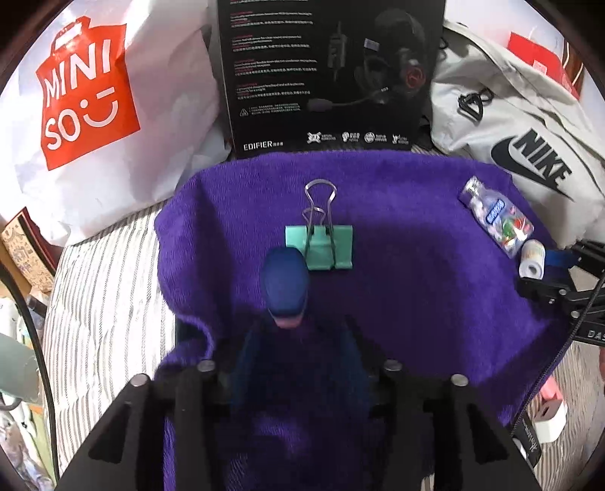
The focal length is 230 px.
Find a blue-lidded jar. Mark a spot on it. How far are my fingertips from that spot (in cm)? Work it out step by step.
Where the fingertips would meet: at (298, 322), depth ≈ 13.1 cm
Blue-lidded jar: at (284, 287), depth ≈ 10.4 cm
Forward = object depth − fingertip depth = 10.4 − 13.1 = -2.7 cm
Right of the fingertips ≈ -0.6 cm
Down from the fingertips ≈ -2.3 cm
Straight-line distance = √(forward² + right² + down²) = √((-2.7)² + (-0.6)² + (-2.3)²) = 3.6 cm
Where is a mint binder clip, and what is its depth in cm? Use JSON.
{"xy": [328, 246], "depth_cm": 14.0}
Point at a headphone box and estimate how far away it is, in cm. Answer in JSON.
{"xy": [329, 76], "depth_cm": 15.6}
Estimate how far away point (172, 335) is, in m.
0.127
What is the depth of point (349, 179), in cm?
17.3
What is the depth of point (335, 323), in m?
0.128
